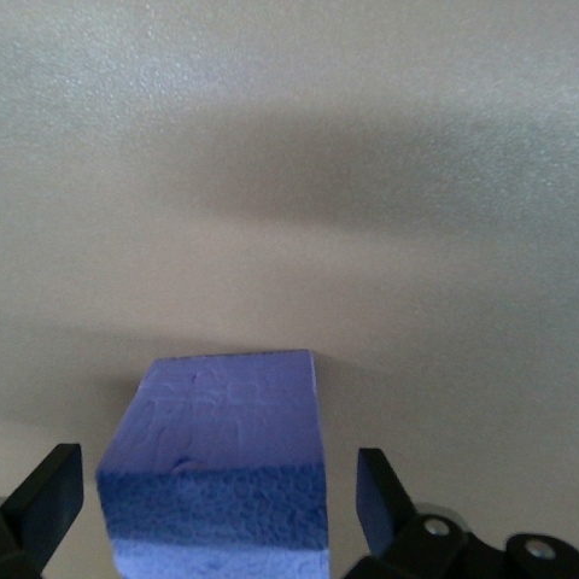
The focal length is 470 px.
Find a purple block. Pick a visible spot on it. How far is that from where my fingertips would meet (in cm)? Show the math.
Where the fingertips would meet: pixel (220, 471), depth ≈ 16.4 cm
Purple block: pixel (212, 483), depth ≈ 11.7 cm
Ahead = object depth - fingertip depth = 11.7 - 16.4 = -4.7 cm
Right of the fingertips ≈ 0.1 cm
Down from the fingertips ≈ -1.5 cm
Straight-line distance = √(ahead² + right² + down²) = √((-4.7)² + 0.1² + (-1.5)²) = 4.9 cm
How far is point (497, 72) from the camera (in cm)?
13.7
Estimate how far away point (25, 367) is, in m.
0.18
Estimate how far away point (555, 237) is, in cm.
15.3
